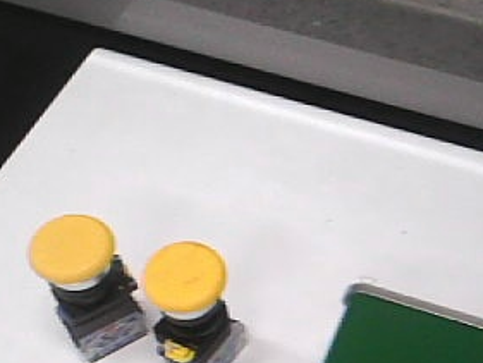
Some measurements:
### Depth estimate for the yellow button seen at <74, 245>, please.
Around 38.3 cm.

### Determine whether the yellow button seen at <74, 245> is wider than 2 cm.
yes

